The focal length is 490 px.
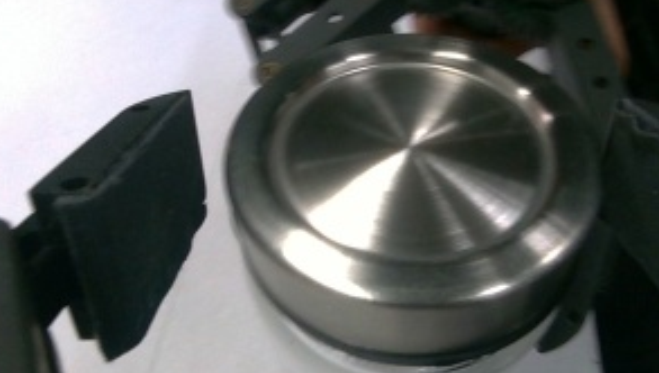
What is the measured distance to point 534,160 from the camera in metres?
0.10

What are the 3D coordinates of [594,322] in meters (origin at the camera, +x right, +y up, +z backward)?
(0.123, -0.063, -0.219)

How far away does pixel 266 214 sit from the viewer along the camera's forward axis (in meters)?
0.09

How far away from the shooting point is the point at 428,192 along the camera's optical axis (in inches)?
3.54

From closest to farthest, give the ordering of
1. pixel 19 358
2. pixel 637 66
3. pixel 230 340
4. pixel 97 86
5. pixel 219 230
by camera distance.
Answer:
pixel 19 358, pixel 637 66, pixel 230 340, pixel 219 230, pixel 97 86

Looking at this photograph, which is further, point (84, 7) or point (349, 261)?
point (84, 7)

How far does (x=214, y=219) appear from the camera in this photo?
270 mm

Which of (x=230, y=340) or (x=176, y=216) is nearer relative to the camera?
(x=176, y=216)

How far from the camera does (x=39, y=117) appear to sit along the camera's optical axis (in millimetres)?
321

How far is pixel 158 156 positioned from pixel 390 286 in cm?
4.5

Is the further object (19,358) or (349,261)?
(349,261)

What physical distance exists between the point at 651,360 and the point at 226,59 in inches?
11.68

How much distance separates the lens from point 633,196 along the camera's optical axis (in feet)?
0.27

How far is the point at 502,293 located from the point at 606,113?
0.06 metres

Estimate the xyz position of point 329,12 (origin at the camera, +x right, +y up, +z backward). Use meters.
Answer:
(0.000, 0.046, -0.127)

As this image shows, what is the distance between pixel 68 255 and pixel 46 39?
0.35 metres

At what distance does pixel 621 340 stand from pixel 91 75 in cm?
34.8

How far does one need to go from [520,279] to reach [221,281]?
192mm

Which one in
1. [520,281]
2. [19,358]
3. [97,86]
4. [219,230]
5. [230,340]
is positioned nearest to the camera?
[19,358]

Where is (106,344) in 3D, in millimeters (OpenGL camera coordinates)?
(-34, -24, -78)

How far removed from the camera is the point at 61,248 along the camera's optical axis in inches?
2.86

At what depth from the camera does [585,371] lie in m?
0.21

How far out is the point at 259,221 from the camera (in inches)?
3.64
